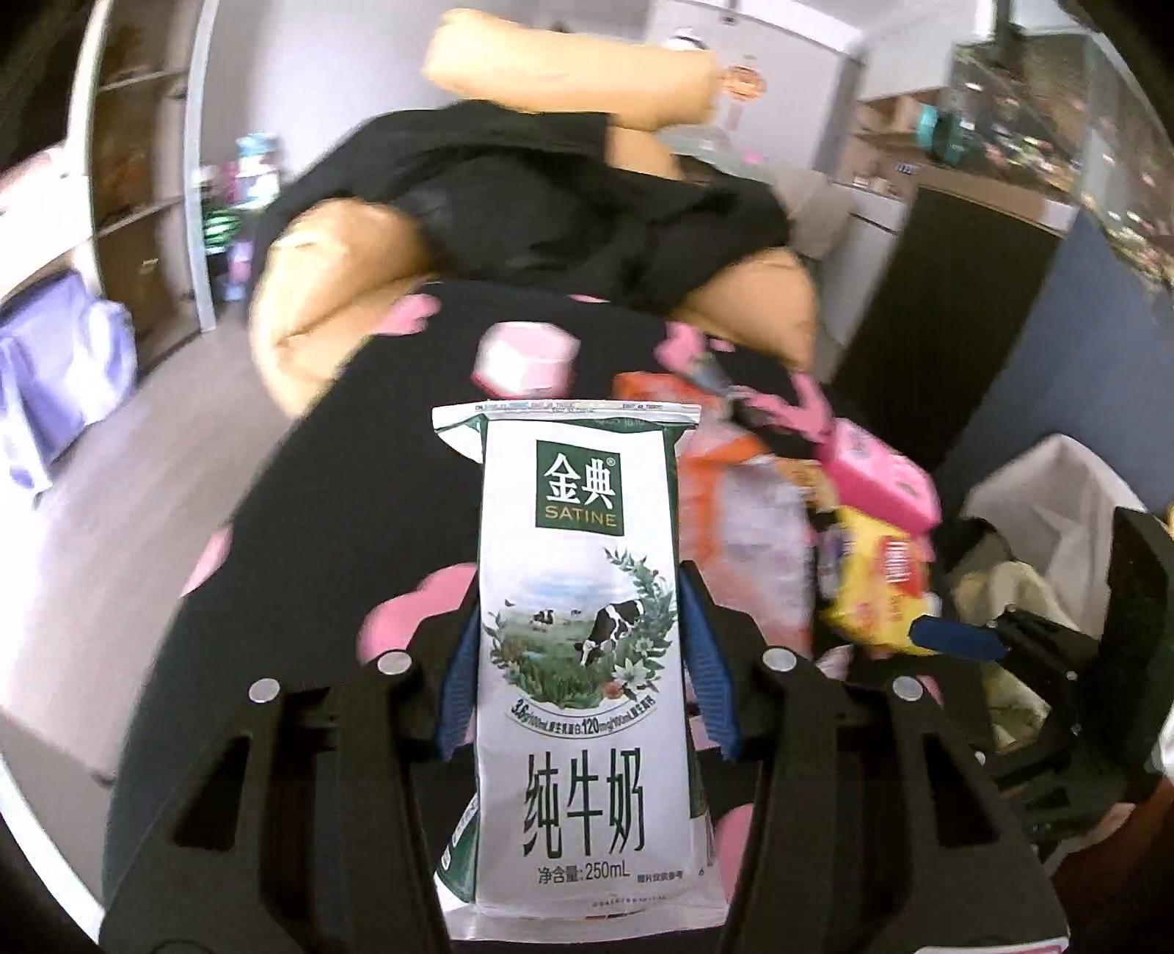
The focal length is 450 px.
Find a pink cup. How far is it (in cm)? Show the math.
Position in the image: (525, 357)
Edges: (477, 356), (572, 366)
Size in pixels = sqrt((572 - 477)^2 + (366 - 356)^2) = 96 px
Physical size: about 7.2 cm
Depth = focal length * physical size / size in pixels = 450 * 7.2 / 96 = 33.8 cm
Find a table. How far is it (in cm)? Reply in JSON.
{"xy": [355, 489], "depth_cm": 22.8}
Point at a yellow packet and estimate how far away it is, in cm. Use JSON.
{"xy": [880, 579], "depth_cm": 23.5}
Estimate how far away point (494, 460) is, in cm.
11.9
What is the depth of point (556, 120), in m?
0.67
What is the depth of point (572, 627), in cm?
10.2
